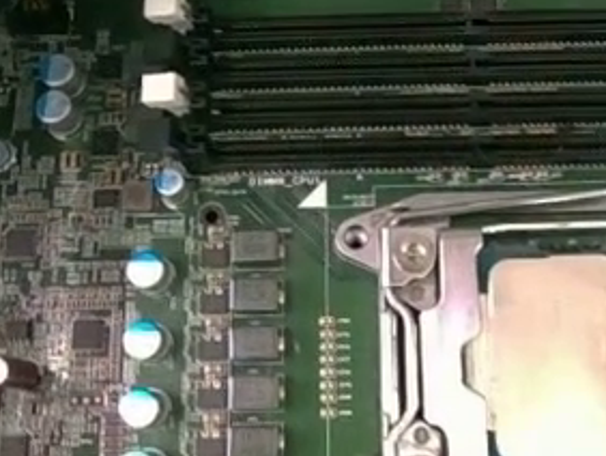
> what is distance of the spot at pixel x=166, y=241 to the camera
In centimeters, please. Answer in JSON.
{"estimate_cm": 19.2}
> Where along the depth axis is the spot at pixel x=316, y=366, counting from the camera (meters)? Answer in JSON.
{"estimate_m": 0.182}
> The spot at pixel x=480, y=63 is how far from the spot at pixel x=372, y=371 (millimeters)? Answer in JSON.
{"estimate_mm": 74}
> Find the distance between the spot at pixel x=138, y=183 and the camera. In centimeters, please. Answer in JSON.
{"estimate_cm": 19.5}
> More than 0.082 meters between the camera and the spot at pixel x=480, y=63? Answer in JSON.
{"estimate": true}
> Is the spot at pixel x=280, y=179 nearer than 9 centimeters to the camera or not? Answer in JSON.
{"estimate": false}
